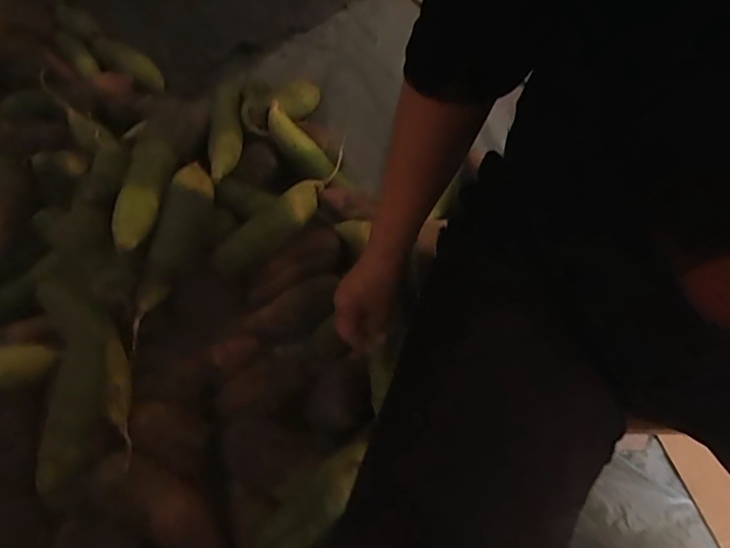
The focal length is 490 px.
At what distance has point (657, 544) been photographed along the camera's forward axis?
57.5cm

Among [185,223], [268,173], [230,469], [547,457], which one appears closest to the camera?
[547,457]

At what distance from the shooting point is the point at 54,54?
0.893 meters

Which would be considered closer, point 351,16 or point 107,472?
point 107,472

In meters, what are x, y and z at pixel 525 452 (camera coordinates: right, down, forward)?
(0.176, 0.197, 0.537)

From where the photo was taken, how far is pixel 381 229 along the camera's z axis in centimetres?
45.7

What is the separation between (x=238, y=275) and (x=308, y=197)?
15.8 centimetres

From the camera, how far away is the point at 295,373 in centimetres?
65.1

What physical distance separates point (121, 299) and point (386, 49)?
0.739m

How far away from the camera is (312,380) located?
64.2 cm

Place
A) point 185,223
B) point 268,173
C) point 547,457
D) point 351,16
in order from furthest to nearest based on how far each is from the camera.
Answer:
point 351,16 > point 268,173 > point 185,223 > point 547,457

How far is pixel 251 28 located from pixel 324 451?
3.130 feet

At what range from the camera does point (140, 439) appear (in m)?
0.590

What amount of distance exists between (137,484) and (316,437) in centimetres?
21.3

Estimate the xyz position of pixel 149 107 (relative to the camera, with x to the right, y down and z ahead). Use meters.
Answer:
(-0.379, -0.292, 0.858)

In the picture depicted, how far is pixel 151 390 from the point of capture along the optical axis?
25.47 inches

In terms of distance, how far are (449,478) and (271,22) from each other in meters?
1.047

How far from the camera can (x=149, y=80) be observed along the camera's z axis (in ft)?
3.053

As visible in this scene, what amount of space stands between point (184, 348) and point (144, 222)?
17.8 cm

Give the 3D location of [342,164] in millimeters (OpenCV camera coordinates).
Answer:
(-38, -180, 809)

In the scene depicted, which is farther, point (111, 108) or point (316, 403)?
point (111, 108)

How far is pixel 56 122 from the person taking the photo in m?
0.875
